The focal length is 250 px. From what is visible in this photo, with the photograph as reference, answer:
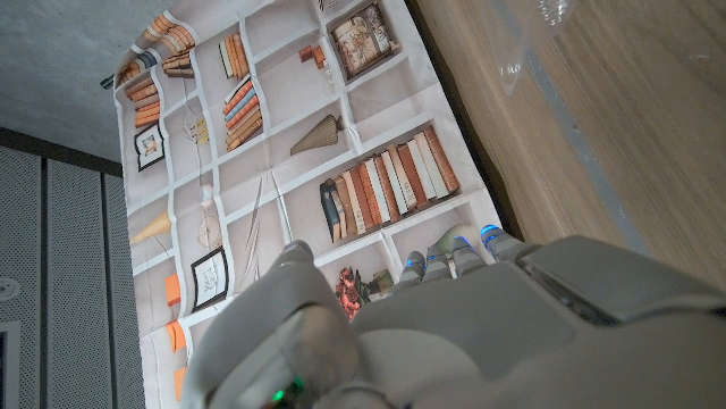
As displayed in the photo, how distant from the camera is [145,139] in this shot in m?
0.710

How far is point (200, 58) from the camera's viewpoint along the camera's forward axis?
699 millimetres

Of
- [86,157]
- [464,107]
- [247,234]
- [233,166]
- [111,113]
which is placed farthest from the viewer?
[86,157]

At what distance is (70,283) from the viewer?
40.98 inches

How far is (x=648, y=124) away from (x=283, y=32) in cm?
71.9

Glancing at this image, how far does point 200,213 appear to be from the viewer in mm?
613

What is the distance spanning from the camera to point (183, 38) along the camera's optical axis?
28.32 inches

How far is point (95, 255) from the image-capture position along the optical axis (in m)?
1.144

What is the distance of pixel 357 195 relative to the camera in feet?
1.659

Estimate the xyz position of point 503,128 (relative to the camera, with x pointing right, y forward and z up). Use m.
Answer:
(0.200, 0.363, 0.117)

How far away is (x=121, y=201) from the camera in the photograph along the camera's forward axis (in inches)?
51.81

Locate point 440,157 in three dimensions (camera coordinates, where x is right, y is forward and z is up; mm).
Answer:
(142, 467, 102)

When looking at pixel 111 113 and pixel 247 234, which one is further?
pixel 111 113

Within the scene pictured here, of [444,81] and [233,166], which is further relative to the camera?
[233,166]

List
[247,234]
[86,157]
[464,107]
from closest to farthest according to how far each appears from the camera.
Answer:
[464,107] → [247,234] → [86,157]

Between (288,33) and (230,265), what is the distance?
0.538 meters

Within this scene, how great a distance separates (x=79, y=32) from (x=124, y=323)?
1.062 metres

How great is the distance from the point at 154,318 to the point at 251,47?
662 millimetres

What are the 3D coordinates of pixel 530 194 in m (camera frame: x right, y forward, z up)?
(0.231, 0.349, 0.028)

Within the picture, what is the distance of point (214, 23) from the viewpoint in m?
0.705

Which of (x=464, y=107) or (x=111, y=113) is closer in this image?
(x=464, y=107)

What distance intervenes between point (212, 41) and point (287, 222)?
21.46 inches

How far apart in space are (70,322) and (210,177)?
0.992m
